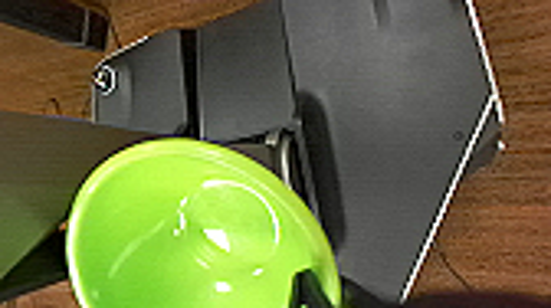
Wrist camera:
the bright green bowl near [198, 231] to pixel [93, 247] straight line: 5 centimeters.
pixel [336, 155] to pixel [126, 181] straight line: 30 centimeters.
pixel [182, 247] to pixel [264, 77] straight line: 37 centimeters.
